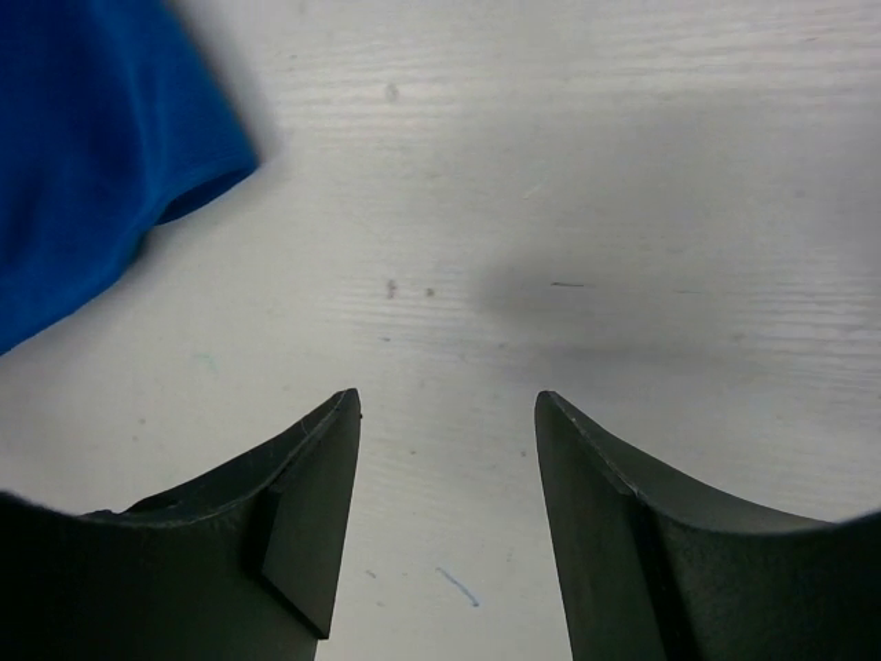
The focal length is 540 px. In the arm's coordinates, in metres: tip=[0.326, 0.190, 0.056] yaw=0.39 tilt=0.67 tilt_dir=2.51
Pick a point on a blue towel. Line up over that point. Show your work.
Blue towel: pixel (120, 134)
Where the gripper would land: (496, 354)
Gap right in the picture ≈ -0.145 m
Gap up in the picture ≈ 0.074 m
Picture right, in the arm's axes = (cos(yaw), sin(yaw)) = (cos(0.39), sin(0.39)) = (0.925, 0.380)
Picture up, in the arm's axes = (-sin(yaw), cos(yaw)) = (-0.380, 0.925)
Move = gap right * picture right + gap up * picture up = -0.145 * (0.925, 0.380) + 0.074 * (-0.380, 0.925) = (-0.162, 0.013) m
Target = tip + move = (0.326, 0.190) + (-0.162, 0.013) = (0.164, 0.203) m
Distance to move = sqrt((-0.162)^2 + 0.013^2) = 0.163 m
Lined up before the move (within 0.02 m)? 0.163 >= 0.02, so no
